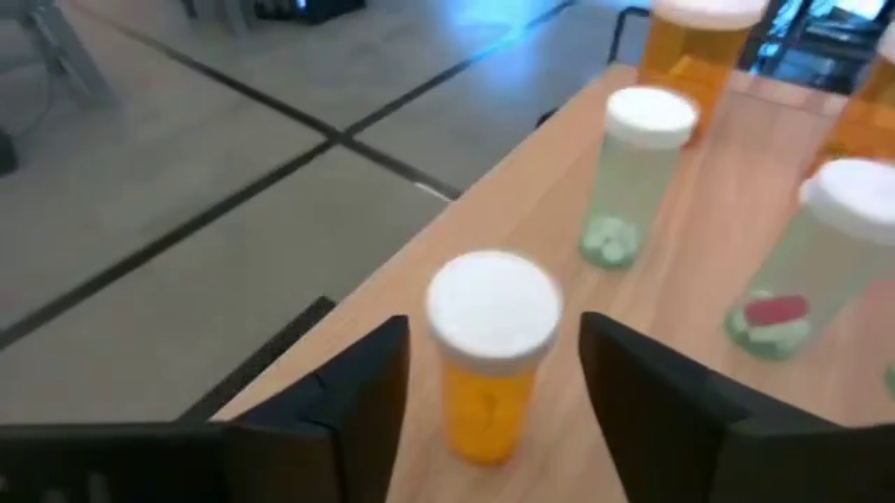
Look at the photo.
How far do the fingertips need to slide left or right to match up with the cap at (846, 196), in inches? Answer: Estimate: 3.4 in right.
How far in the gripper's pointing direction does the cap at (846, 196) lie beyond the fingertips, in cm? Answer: Estimated 1.1 cm.
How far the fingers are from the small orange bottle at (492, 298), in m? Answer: Something like 0.025 m.
